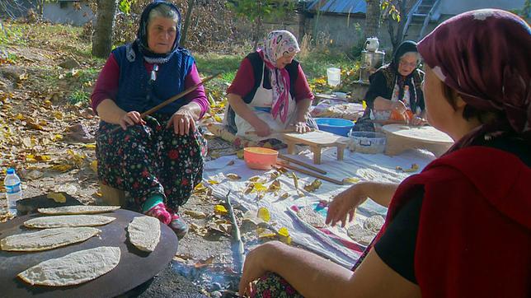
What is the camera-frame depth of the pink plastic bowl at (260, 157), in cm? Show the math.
Edge pixels: (243, 157), (277, 159)
Actual size across the line of sight: about 31.6 cm
Size in pixels = sqrt((277 - 243)^2 + (159 - 157)^2) = 34 px
Focal length: about 470 px
Distance from the camera = focal length * actual size / size in pixels = 470 * 31.6 / 34 = 436.8 cm
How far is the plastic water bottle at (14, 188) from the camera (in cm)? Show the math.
Edge pixels: (9, 167), (15, 215)
Actual size across the line of sight: about 31.7 cm
Size in pixels = sqrt((15 - 9)^2 + (215 - 167)^2) = 48 px
Distance from the camera = focal length * actual size / size in pixels = 470 * 31.7 / 48 = 310.4 cm
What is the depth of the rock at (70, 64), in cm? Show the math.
Edge pixels: (58, 66), (78, 62)
Actual size across the line of sight: about 32.3 cm
Size in pixels = sqrt((78 - 58)^2 + (66 - 62)^2) = 20 px
Distance from the camera = focal length * actual size / size in pixels = 470 * 32.3 / 20 = 759.0 cm
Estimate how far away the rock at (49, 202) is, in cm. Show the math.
Edge pixels: (17, 214), (82, 203)
Actual size across the line of sight: about 39.3 cm
Size in pixels = sqrt((82 - 17)^2 + (214 - 203)^2) = 66 px
Distance from the camera = focal length * actual size / size in pixels = 470 * 39.3 / 66 = 279.9 cm
